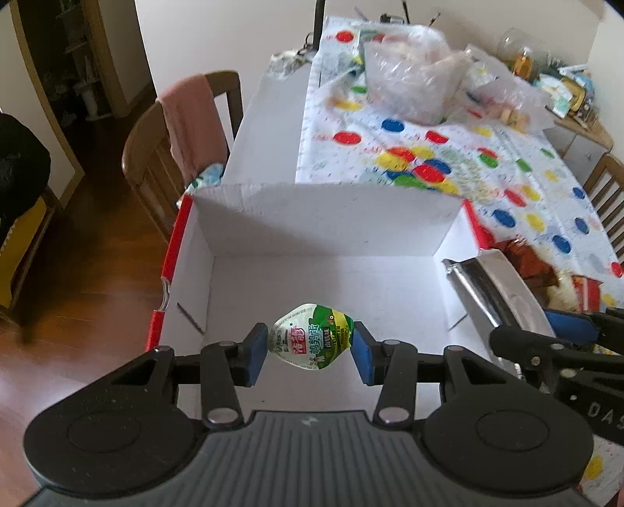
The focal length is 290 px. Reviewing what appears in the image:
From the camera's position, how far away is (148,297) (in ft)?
3.642

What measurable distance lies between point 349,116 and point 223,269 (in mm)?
387

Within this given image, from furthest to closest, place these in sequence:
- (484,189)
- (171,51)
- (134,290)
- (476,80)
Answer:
(134,290), (171,51), (476,80), (484,189)

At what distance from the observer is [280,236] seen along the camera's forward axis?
0.318 m

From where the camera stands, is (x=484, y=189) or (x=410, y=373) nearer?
(x=410, y=373)

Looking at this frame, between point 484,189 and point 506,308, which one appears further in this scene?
point 484,189

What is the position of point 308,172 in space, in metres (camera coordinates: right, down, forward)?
(0.000, -0.131, 0.429)

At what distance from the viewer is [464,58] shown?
418 mm

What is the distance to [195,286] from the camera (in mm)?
272

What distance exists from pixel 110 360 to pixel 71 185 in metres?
1.299

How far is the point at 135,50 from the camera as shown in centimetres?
177.7

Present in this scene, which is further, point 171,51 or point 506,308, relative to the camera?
point 171,51

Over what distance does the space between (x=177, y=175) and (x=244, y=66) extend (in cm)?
49.8

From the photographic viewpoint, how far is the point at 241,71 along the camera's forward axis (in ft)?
2.803

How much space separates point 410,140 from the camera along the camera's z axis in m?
0.490

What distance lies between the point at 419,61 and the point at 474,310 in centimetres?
49.4

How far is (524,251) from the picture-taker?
0.981 ft

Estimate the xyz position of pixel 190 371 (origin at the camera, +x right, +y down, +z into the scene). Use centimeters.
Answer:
(-4.0, 3.8, 8.9)

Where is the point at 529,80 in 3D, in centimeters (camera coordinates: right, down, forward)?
(76.2, -61.7, 64.2)

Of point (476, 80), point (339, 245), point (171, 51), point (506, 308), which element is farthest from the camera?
point (171, 51)

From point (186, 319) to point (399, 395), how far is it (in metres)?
0.225

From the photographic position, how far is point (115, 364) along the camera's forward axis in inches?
37.35

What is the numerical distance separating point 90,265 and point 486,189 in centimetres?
161.4
